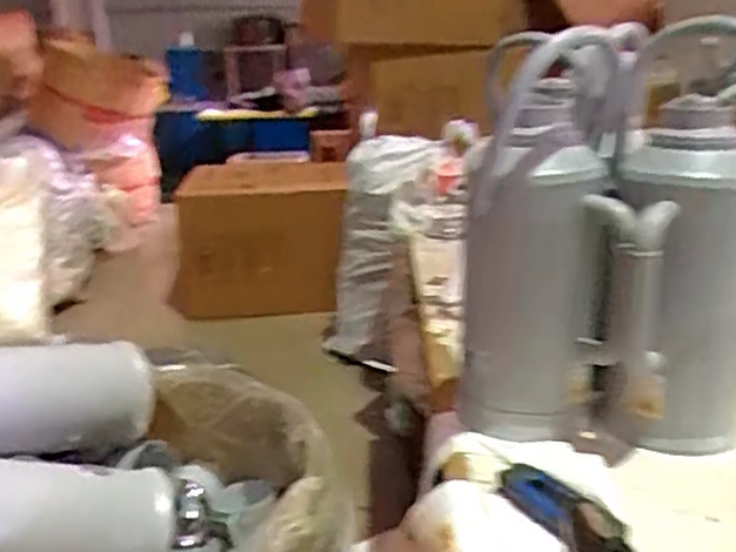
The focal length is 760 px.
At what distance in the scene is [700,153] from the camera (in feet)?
2.529

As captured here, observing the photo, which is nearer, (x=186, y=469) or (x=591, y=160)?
(x=591, y=160)

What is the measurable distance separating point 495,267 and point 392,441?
1.334 meters

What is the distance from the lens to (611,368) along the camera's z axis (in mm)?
869

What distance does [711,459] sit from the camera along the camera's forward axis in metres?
0.842

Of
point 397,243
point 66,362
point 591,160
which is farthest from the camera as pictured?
point 397,243

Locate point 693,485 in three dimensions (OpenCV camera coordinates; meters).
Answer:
(0.344, 0.222, 0.808)

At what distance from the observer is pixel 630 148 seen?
34.54 inches

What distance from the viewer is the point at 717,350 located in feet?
2.673

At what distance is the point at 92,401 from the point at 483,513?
2.427 feet

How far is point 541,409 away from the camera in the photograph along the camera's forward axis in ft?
2.874

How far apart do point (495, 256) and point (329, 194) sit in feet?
5.990

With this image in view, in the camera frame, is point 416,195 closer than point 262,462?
No

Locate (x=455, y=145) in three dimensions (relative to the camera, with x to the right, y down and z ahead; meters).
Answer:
(0.231, -0.346, 2.019)

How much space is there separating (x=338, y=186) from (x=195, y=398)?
1.431 meters

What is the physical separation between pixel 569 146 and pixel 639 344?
229 millimetres

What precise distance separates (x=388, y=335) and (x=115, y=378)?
1206 millimetres

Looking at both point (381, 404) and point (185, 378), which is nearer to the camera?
point (185, 378)

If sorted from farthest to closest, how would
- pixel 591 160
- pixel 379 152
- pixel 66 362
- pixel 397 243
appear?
pixel 379 152, pixel 397 243, pixel 66 362, pixel 591 160

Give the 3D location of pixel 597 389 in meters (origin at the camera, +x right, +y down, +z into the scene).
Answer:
(0.286, 0.141, 0.949)

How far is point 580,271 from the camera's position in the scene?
855mm

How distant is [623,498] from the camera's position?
2.598 ft

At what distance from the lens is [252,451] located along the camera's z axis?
4.110 feet
